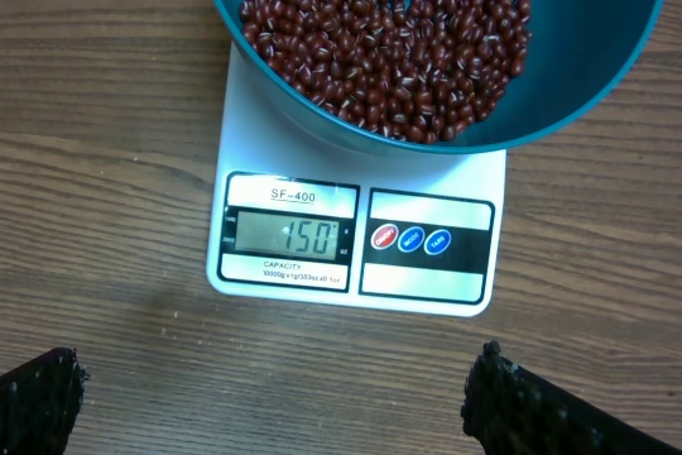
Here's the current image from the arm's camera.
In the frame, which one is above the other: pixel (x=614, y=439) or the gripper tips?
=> The gripper tips
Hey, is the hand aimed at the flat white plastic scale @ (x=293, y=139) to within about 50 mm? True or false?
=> True
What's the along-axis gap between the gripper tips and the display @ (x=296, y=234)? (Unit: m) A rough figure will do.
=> 0.12
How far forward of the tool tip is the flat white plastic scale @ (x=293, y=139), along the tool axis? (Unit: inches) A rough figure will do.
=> 5
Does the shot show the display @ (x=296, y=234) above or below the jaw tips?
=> Above
